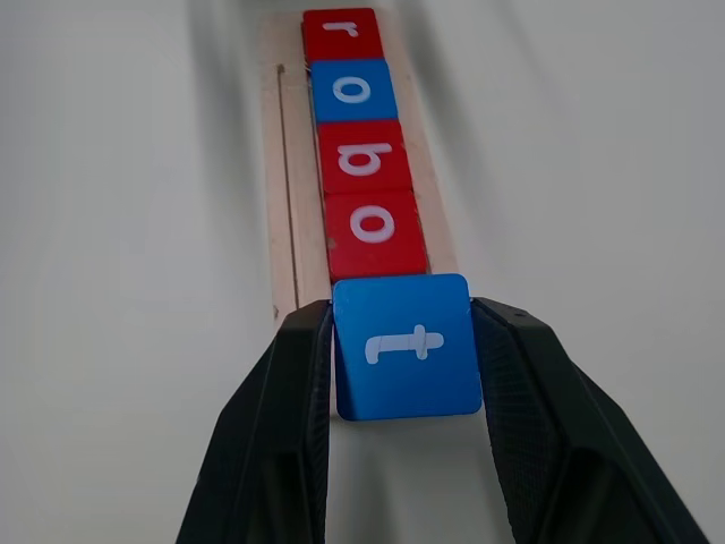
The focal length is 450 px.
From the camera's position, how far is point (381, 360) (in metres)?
0.092

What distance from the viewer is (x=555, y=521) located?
6.4cm

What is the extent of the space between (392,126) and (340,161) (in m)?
0.023

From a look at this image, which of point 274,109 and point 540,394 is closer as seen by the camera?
point 540,394

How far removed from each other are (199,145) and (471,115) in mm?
106

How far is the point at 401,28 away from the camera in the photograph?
0.630 ft

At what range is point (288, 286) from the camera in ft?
0.441

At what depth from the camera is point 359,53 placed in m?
0.165

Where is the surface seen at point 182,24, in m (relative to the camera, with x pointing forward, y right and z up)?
(0.190, -0.075, 0.106)

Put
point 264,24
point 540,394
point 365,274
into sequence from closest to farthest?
point 540,394
point 365,274
point 264,24

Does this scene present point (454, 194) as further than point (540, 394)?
Yes

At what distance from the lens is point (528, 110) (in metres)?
0.179

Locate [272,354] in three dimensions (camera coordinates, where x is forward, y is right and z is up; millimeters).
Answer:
(73, -14, -14)

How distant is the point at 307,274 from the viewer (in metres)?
0.135

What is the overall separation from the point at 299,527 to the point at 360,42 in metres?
0.161

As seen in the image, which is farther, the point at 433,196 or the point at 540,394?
the point at 433,196

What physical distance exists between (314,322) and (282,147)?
0.291 feet

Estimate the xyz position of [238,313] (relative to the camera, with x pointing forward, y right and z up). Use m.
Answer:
(0.140, -0.037, -0.013)

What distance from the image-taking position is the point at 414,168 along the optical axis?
15.2 centimetres

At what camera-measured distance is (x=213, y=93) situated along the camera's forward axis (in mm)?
176

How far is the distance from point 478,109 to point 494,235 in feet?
0.186

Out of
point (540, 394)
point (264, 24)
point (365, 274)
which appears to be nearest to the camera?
point (540, 394)

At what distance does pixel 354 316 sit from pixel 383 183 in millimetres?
61
